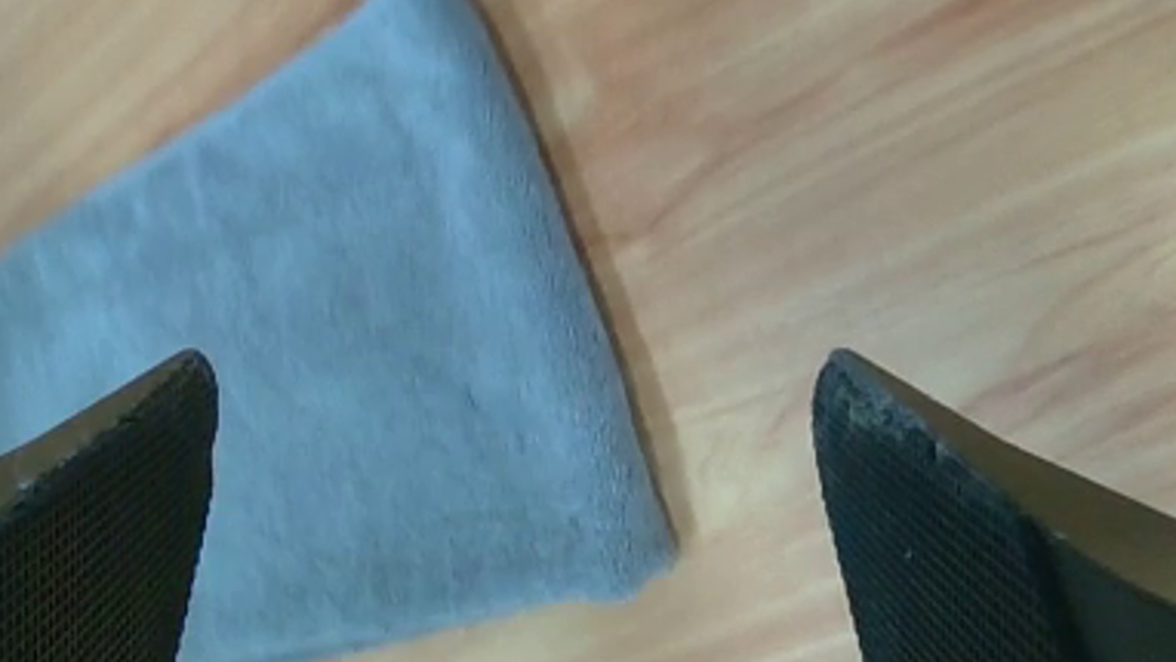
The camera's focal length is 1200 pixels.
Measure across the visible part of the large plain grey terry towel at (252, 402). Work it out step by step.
True span: about 19.4 cm
Edge pixels: (159, 149), (345, 651)
Span in the image = sqrt((345 - 159)^2 + (651 - 149)^2) = 535 px
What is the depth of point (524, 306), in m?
0.353
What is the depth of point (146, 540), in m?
0.121
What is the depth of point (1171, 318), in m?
0.283
